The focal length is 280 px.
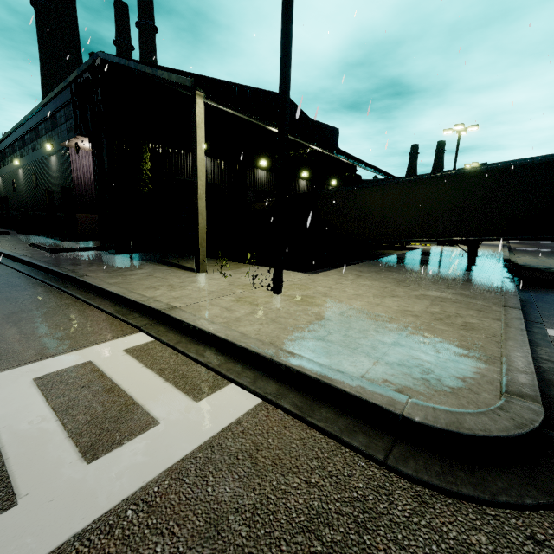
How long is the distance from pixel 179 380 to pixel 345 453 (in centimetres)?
211

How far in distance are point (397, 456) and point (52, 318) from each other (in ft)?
20.4

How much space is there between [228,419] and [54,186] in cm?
2052

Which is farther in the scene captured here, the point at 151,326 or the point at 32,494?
the point at 151,326

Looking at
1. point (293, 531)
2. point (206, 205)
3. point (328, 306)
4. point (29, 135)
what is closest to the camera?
point (293, 531)

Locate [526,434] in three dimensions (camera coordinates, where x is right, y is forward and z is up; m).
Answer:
(2.17, 2.41, -1.37)

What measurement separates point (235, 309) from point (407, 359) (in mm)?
3137

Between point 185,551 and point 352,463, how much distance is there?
1379 millimetres

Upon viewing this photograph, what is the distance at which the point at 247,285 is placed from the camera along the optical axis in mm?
7469

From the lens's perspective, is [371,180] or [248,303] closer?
[248,303]

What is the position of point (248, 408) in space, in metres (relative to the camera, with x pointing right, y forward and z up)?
(-0.31, 3.01, -1.43)

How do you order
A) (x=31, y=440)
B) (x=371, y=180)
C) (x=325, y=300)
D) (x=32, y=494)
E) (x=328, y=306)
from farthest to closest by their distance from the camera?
(x=371, y=180)
(x=325, y=300)
(x=328, y=306)
(x=31, y=440)
(x=32, y=494)

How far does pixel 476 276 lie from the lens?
10.1 meters

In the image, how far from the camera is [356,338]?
4.30 metres

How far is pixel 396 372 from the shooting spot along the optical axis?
3.33 meters

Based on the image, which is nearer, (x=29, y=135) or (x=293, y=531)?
(x=293, y=531)

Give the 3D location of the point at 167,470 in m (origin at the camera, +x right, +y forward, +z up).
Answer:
(-0.88, 2.24, -1.56)

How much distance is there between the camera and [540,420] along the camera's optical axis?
2.56m

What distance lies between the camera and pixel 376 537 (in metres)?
1.81

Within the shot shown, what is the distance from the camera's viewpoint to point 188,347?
4.21m

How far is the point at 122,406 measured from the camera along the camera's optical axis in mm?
2969

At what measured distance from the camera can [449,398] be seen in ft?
9.39

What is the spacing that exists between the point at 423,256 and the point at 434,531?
53.2ft
